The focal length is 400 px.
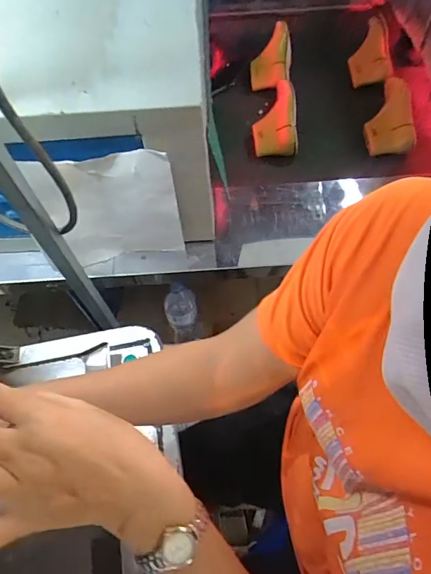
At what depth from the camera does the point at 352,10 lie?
1198mm

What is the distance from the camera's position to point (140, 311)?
1.226 meters

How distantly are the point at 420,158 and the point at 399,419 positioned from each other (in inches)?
34.62

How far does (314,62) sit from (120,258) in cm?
83.9

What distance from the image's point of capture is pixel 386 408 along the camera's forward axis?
0.996ft

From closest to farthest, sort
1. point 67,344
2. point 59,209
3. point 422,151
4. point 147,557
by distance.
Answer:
point 147,557 → point 67,344 → point 59,209 → point 422,151

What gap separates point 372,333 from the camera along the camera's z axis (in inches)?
12.09

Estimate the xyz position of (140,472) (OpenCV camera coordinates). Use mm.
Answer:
(-49, 121, 261)

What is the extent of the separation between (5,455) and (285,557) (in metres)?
0.524

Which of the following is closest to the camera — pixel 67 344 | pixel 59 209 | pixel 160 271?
pixel 67 344

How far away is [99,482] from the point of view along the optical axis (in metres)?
0.246

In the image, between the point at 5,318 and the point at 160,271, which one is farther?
the point at 5,318

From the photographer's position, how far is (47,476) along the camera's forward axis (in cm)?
23.2

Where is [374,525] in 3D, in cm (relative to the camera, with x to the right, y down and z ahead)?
(12.8, 19.2, 32.2)

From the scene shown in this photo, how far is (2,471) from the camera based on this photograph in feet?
0.735

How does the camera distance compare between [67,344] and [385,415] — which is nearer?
[385,415]

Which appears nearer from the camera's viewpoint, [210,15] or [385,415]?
[385,415]

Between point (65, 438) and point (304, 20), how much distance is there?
1365mm

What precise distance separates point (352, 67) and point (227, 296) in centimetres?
85.4

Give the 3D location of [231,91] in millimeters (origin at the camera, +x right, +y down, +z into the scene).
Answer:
(47, -551, 1130)

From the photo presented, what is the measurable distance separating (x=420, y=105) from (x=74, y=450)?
1255 millimetres

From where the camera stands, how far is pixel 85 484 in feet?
0.795

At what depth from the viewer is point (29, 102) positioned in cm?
58.5
